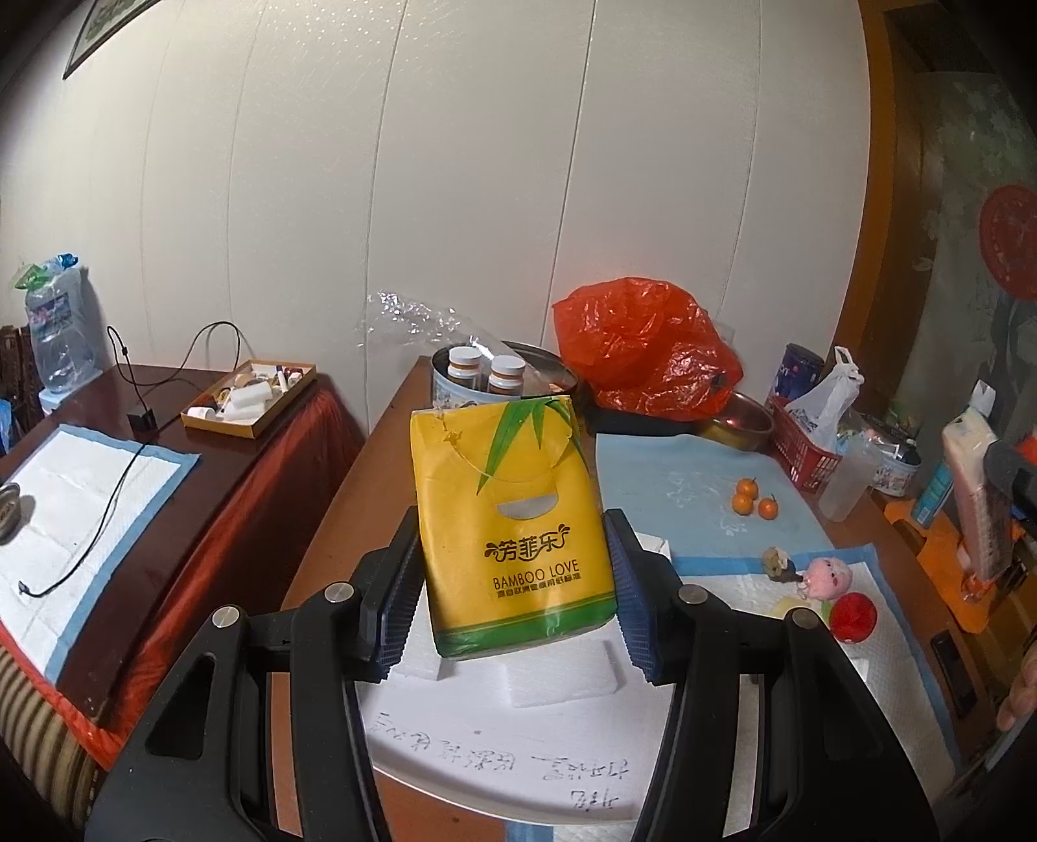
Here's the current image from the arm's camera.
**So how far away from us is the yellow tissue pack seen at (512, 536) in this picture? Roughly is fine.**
In this image, the depth of the yellow tissue pack seen at (512, 536) is roughly 98 mm.

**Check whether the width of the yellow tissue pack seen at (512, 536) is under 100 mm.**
Yes.

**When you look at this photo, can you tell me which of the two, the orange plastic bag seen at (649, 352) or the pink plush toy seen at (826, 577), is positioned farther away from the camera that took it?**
Of the two, the orange plastic bag seen at (649, 352) and the pink plush toy seen at (826, 577), the farther is the orange plastic bag.

